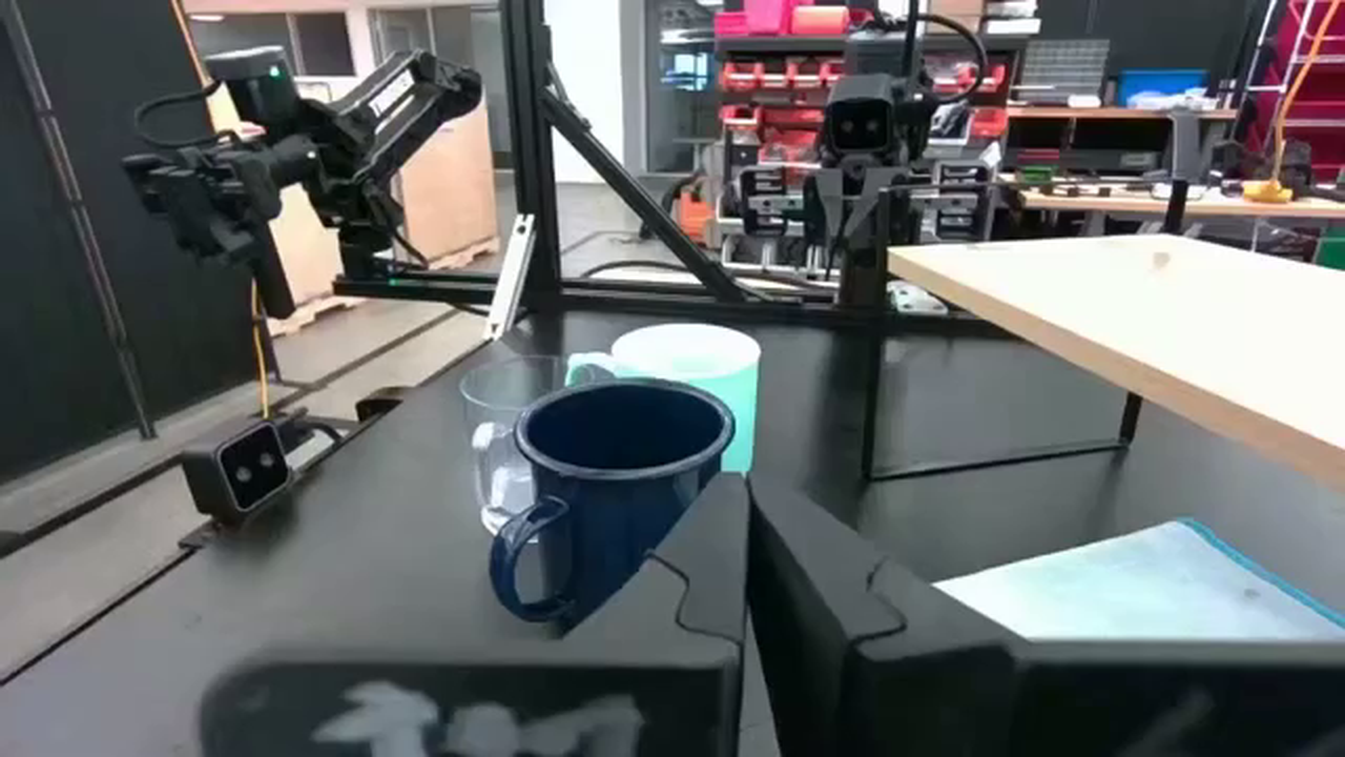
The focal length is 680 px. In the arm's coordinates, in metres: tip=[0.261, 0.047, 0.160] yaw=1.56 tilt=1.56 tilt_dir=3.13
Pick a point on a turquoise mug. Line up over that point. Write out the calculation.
Turquoise mug: at (702, 356)
Where the gripper would land: below the picture
Offset right in the picture ≈ 0.007 m
Offset up in the picture ≈ 0.307 m
Picture right, in the arm's axes = (cos(yaw), sin(yaw)) = (cos(1.56), sin(1.56)) = (0.011, 1.000)
Picture up, in the arm's axes = (-sin(yaw), cos(yaw)) = (-1.000, 0.011)
Move = offset right × picture right + offset up × picture up = 0.007 × (0.011, 1.000) + 0.307 × (-1.000, 0.011) = (-0.307, 0.010) m
Goal = tip + move = (0.261, 0.047) + (-0.307, 0.010) = (-0.046, 0.057) m
Distance to move = √((-0.307)² + 0.010²) = 0.307 m
Lined up to begin with (within 0.02 m)? 0.307 ≥ 0.02, so no
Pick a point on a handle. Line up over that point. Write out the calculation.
Handle: at (539, 610)
Where the gripper would land: below the picture
Offset right in the picture ≈ -0.070 m
Offset up in the picture ≈ 0.139 m
Picture right, in the arm's axes = (cos(yaw), sin(yaw)) = (cos(1.56), sin(1.56)) = (0.011, 1.000)
Picture up, in the arm's axes = (-sin(yaw), cos(yaw)) = (-1.000, 0.011)
Move = offset right × picture right + offset up × picture up = -0.070 × (0.011, 1.000) + 0.139 × (-1.000, 0.011) = (-0.140, -0.068) m
Goal = tip + move = (0.261, 0.047) + (-0.140, -0.068) = (0.121, -0.021) m
Distance to move = √((-0.140)² + (-0.068)²) = 0.156 m
Lined up to begin with (within 0.02 m)? 0.156 ≥ 0.02, so no
